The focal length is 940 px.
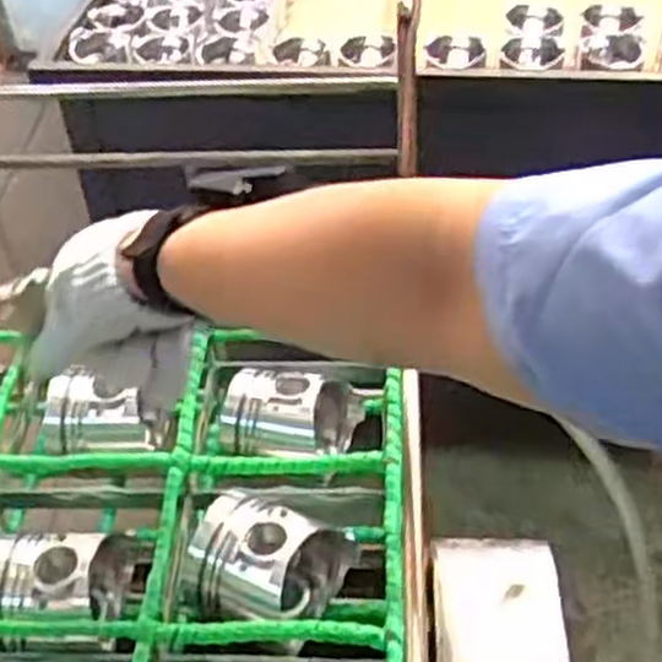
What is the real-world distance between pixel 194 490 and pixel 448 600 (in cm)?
19.9

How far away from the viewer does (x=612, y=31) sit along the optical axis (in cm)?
127.1

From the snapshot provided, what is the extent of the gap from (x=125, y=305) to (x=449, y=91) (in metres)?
0.811

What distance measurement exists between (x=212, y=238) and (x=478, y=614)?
344mm

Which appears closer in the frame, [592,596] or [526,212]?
[526,212]

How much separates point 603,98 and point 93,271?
34.89 inches

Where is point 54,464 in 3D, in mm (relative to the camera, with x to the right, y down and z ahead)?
(-204, 97, 706)

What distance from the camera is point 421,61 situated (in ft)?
4.213

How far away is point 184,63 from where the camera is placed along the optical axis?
1.310m

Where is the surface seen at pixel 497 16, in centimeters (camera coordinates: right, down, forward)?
(28.6, -54.1, 159.0)

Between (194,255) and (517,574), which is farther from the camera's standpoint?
(517,574)

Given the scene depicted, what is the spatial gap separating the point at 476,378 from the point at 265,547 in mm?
324

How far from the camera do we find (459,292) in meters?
0.383

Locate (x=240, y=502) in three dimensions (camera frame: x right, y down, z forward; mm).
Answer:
(-64, 120, 682)

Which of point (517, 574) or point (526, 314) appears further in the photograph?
point (517, 574)

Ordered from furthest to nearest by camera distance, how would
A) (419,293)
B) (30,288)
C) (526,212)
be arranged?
(30,288)
(419,293)
(526,212)

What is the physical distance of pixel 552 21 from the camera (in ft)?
4.256

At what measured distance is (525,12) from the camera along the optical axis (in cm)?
131.2

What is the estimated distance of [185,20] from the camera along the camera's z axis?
4.663ft

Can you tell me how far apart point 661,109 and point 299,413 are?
2.434 feet

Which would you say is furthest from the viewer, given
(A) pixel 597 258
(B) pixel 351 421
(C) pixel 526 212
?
(B) pixel 351 421

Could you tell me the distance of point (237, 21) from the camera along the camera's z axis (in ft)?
4.625

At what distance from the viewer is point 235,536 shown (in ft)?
2.192
